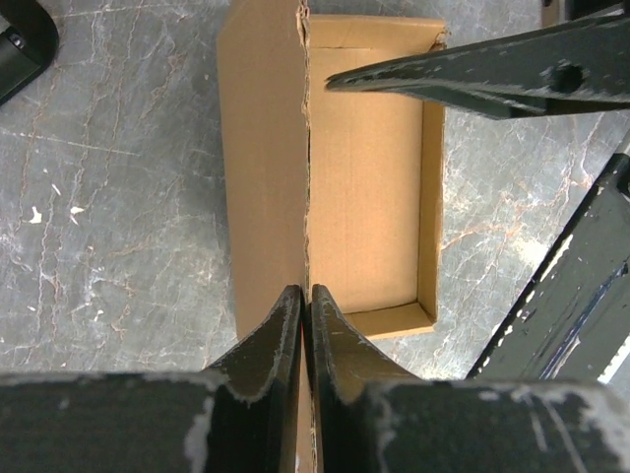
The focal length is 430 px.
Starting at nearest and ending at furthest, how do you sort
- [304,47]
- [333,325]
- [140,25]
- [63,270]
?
1. [333,325]
2. [304,47]
3. [140,25]
4. [63,270]

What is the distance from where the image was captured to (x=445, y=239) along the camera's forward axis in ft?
1.09

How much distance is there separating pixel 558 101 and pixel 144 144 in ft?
0.77

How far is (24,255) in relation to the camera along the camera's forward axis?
27.7cm

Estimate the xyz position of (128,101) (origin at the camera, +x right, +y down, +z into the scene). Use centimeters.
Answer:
(-11.9, -8.6, 26.9)

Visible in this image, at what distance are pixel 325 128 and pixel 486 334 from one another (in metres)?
0.22

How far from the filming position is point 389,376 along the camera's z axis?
74 mm

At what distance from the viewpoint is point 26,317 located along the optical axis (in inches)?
11.23

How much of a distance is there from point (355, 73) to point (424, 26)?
14.6 cm

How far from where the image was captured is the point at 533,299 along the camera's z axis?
0.36 meters

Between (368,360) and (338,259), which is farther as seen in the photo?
(338,259)

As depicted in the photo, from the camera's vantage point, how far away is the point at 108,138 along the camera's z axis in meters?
0.27

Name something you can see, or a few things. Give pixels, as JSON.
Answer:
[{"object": "lid", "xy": [261, 168]}]

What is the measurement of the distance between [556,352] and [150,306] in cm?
34.4

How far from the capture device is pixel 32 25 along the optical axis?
22.9 centimetres

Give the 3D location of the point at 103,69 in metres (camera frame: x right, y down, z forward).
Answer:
(-0.132, -0.104, 0.263)

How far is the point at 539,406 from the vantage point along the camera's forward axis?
0.104ft

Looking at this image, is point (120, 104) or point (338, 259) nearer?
point (120, 104)
